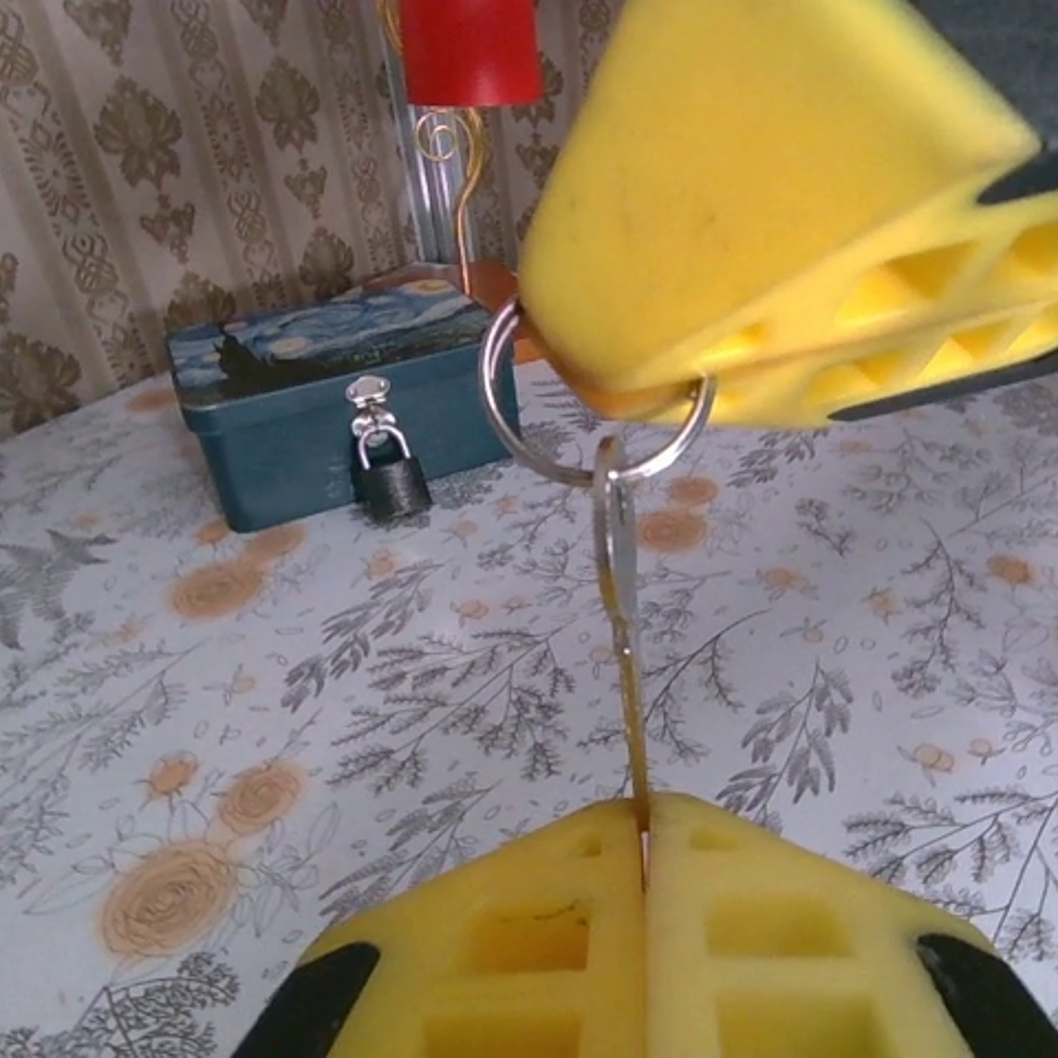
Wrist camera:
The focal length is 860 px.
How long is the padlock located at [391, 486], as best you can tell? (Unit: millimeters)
Approximately 50mm
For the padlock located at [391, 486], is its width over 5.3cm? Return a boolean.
False
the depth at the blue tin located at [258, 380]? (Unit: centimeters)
Approximately 43.2cm
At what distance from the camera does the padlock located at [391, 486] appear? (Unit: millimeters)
Approximately 446mm
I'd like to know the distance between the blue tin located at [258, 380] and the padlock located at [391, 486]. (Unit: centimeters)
Approximately 8.4cm
